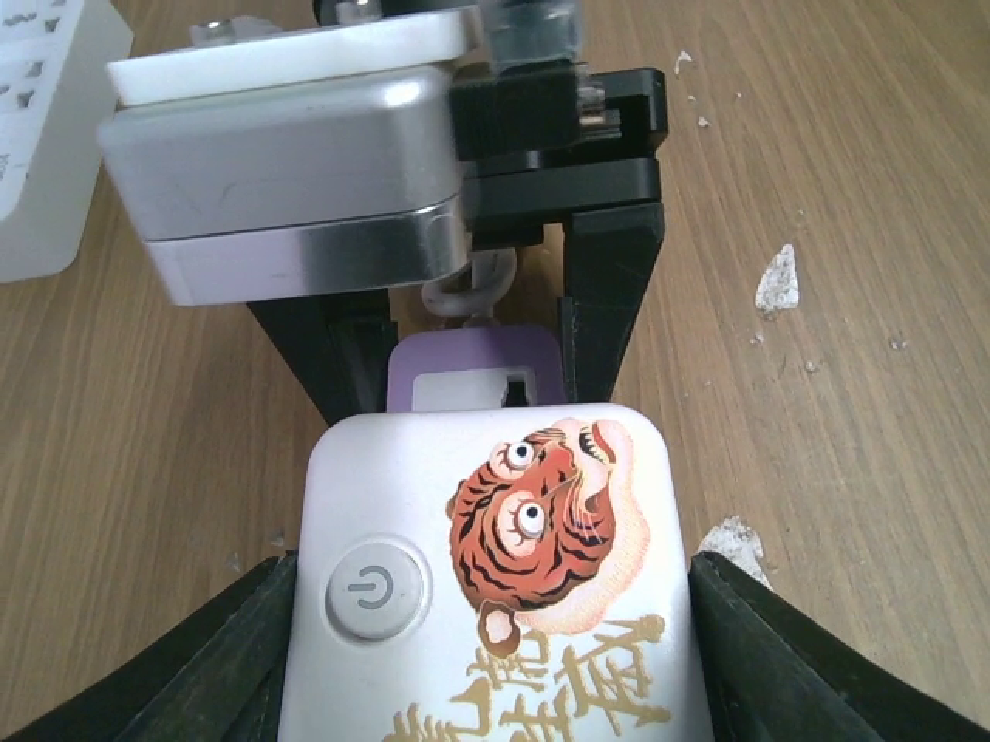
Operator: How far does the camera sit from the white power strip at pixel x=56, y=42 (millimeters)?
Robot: 268 mm
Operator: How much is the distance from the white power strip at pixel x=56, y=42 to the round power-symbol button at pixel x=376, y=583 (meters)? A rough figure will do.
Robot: 0.31 m
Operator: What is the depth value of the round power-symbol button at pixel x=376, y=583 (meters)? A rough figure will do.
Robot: 0.08 m
